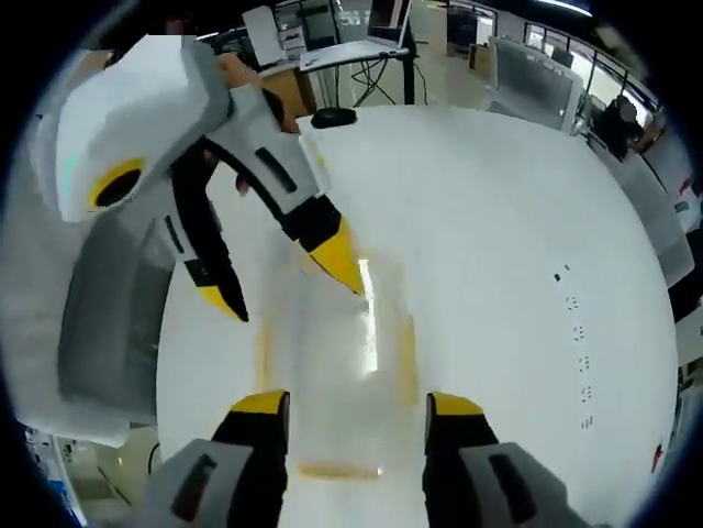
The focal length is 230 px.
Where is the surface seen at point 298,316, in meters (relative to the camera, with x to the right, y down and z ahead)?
(-0.060, 0.040, 0.249)

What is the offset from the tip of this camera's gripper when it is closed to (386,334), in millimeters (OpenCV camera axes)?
(23, 0, 100)

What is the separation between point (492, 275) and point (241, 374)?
0.313 m

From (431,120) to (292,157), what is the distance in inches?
18.36

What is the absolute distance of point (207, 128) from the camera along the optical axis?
67mm

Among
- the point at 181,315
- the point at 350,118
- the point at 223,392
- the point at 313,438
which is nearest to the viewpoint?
the point at 313,438

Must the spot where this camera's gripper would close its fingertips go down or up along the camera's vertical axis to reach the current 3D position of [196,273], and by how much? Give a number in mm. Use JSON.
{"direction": "up", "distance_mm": 60}

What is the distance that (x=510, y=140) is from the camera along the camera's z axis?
0.349 m

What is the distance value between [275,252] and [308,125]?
1.151ft

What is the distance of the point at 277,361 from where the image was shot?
230 millimetres

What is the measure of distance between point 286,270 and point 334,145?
26.5cm

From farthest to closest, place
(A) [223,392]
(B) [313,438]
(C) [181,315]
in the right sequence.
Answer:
(C) [181,315] → (A) [223,392] → (B) [313,438]

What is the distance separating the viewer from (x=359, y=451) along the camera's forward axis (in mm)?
180

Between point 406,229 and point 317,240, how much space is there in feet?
0.615

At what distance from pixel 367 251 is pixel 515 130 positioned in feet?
1.686

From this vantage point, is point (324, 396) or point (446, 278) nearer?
point (324, 396)

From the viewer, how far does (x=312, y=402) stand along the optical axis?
0.681 feet

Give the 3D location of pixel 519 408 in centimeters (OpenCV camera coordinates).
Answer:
(17.5, 13.5, 16.8)

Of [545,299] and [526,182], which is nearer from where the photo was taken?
[545,299]

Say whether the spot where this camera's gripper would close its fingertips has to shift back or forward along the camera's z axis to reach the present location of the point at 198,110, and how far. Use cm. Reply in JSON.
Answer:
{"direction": "back", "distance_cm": 7.4}

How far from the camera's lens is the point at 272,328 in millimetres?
247

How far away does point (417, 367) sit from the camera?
0.683 feet

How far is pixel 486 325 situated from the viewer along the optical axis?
21.3 cm

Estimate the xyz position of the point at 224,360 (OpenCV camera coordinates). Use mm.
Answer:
(-154, 97, 237)

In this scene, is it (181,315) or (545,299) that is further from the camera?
(181,315)

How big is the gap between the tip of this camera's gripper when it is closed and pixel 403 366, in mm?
97

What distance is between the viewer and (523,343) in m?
0.196
